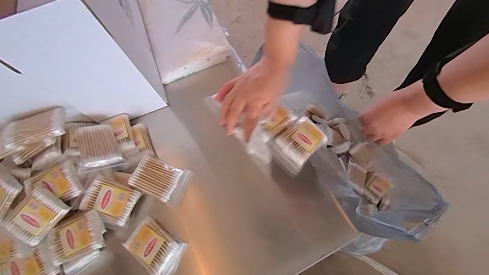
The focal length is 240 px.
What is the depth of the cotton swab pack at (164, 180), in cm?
39.5
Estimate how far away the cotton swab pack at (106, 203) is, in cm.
37.1
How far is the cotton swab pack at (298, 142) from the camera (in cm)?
40.6
